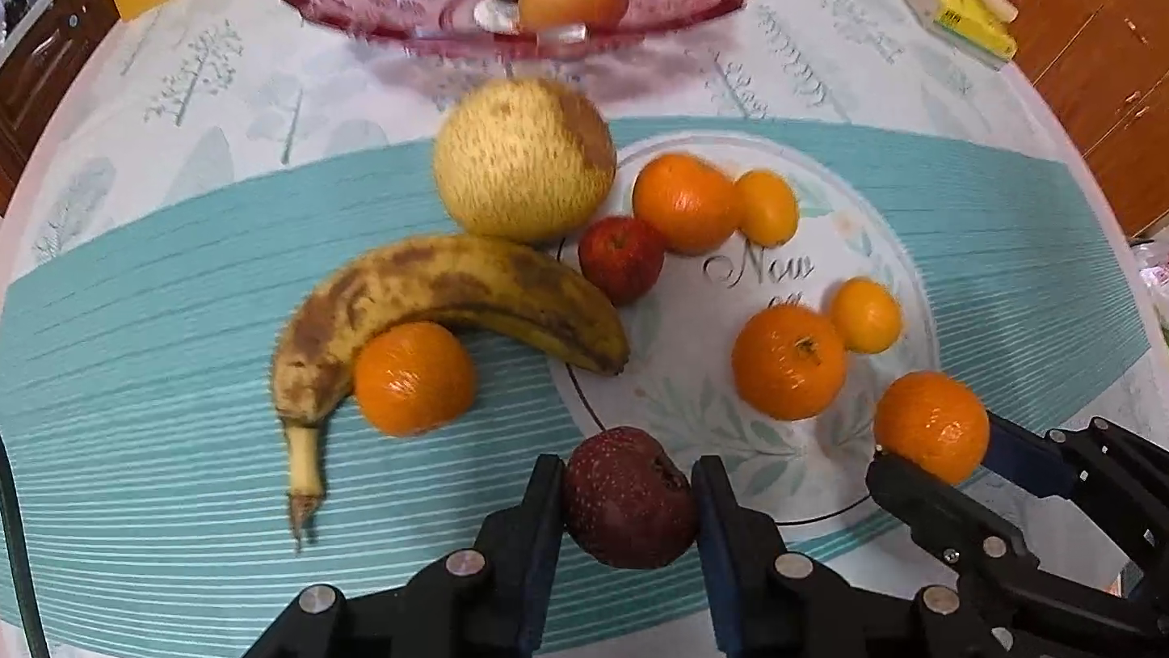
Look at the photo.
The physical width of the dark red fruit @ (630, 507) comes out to 28 millimetres.
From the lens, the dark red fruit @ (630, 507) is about 100 millimetres away.
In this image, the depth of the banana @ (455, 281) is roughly 164 millimetres.
